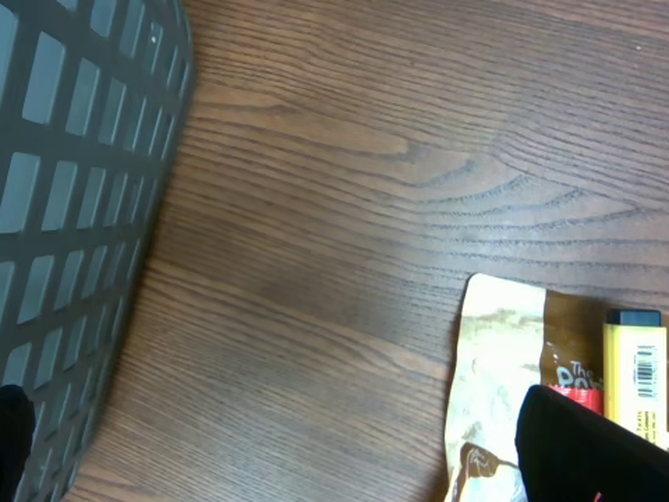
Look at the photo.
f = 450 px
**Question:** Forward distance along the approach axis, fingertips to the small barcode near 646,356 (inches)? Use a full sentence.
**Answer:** To be level with the small barcode near 646,356, the gripper must still advance 4.2 inches.

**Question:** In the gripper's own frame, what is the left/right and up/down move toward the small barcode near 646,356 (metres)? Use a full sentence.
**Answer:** Aligning the claw with the small barcode near 646,356 in the gripper frame takes 0.187 metres to the right and 0.071 metres down.

